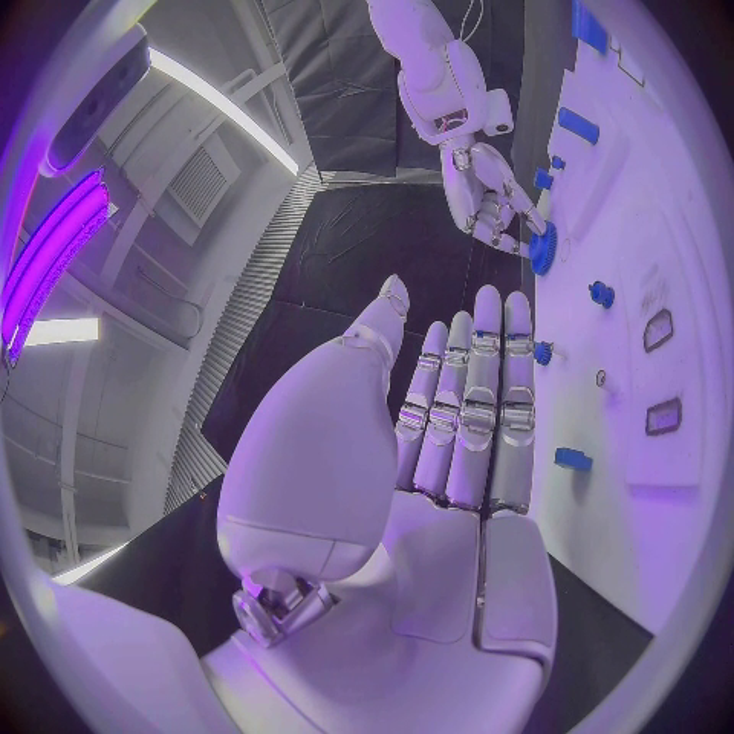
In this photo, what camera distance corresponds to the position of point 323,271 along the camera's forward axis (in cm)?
104.7

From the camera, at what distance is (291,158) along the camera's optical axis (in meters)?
1.48

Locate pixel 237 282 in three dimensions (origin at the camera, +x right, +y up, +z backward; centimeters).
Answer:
(-112.2, 58.0, -147.7)

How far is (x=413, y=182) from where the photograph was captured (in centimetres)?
102.1

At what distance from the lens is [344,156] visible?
1.07 metres

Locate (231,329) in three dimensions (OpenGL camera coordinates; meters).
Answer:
(-1.051, 0.235, -1.345)

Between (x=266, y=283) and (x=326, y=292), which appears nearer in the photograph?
(x=326, y=292)

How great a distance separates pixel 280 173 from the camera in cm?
173.4

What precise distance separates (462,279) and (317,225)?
92.5 cm

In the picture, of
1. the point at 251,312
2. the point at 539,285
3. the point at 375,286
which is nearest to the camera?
the point at 539,285

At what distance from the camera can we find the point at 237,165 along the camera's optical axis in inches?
64.69

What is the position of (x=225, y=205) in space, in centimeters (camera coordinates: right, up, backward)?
(-163.4, 145.9, -171.9)

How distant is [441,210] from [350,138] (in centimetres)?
68.9

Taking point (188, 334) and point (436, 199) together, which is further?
point (188, 334)

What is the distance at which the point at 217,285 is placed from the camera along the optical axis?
1536mm

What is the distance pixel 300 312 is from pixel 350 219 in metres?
0.52

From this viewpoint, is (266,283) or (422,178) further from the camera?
(266,283)

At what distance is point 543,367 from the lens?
0.627ft

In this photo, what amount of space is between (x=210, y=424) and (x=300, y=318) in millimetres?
798

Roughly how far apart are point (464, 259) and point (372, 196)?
66.1 centimetres

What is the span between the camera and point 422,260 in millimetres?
857

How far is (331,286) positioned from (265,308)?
47.2cm

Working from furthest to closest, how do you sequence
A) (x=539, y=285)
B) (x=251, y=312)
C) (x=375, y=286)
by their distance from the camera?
(x=251, y=312) > (x=375, y=286) > (x=539, y=285)
